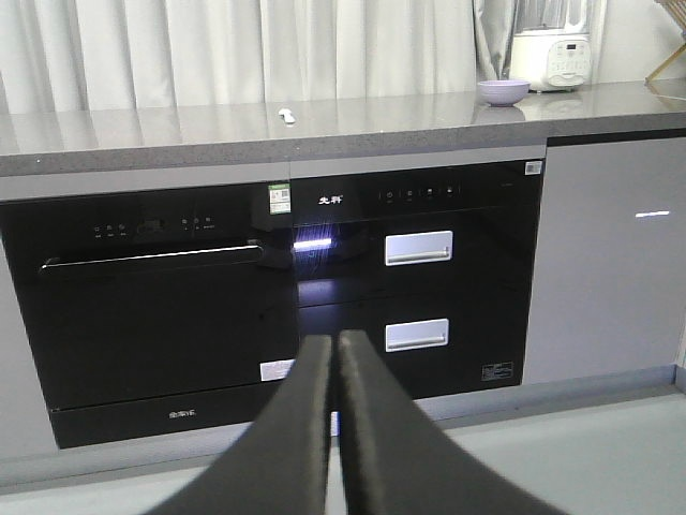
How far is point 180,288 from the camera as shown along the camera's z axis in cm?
118.3

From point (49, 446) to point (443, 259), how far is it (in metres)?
1.031

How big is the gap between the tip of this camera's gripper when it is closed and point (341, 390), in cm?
1.1

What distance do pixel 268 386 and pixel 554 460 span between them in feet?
2.406

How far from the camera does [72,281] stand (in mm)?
1134

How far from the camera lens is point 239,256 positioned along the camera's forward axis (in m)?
1.157

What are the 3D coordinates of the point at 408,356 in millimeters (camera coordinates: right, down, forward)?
(196, 309, 1368)

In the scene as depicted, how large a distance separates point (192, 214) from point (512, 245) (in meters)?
0.753

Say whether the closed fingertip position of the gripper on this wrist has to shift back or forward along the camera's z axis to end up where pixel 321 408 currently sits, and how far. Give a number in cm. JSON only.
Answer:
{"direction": "back", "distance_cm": 3.4}

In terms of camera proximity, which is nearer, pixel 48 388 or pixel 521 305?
pixel 48 388

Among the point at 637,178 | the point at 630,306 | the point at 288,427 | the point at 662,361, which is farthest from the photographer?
the point at 662,361

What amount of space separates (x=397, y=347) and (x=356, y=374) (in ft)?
4.224

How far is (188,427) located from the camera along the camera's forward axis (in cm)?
132.4

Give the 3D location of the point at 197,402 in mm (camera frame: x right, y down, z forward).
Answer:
(-324, 405, 1301)

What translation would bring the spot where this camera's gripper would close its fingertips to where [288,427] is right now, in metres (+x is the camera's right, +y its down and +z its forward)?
(-0.007, -0.002, -0.041)

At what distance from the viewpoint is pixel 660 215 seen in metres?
1.327

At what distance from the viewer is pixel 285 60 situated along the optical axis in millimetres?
1663

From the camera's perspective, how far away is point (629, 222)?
1322 mm

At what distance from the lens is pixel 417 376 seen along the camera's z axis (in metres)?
1.395

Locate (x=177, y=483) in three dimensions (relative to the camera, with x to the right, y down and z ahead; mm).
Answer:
(-376, 604, 1316)

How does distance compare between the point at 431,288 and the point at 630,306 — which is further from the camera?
the point at 630,306

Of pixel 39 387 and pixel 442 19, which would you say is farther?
pixel 442 19

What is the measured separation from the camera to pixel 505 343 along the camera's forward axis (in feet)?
4.599

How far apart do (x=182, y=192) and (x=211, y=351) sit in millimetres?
387

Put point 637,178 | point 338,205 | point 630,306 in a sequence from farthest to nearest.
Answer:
point 630,306
point 637,178
point 338,205

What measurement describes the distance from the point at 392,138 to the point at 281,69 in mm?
680

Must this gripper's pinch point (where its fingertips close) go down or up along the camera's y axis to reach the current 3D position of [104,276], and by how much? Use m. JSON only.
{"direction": "down", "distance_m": 0.056}
